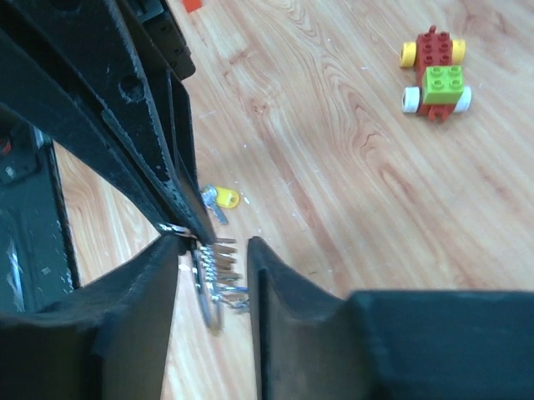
[INFO] tool tip to the yellow-tagged key along axis (cm): 18
